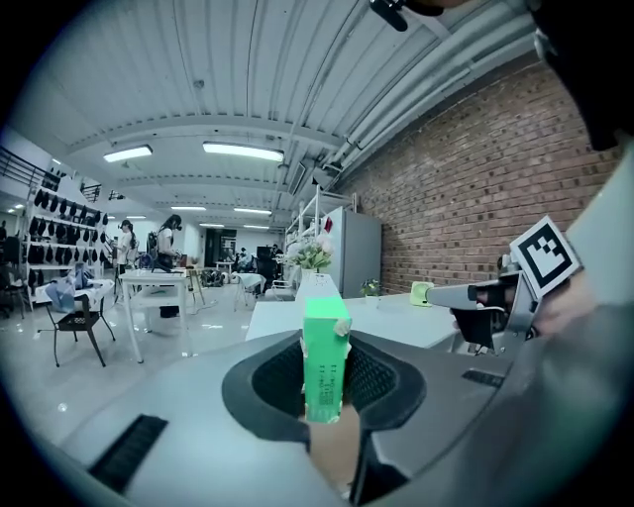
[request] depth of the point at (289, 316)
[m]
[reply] It's roughly 0.622 m from the lens.
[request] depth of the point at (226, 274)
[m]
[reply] It's roughly 4.386 m from the lens.
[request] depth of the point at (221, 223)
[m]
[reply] It's roughly 3.894 m from the lens.
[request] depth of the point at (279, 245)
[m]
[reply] It's roughly 4.439 m from the lens.
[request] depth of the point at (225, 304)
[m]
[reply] It's roughly 2.679 m from the lens.
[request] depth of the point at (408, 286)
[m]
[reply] It's roughly 1.300 m from the lens.
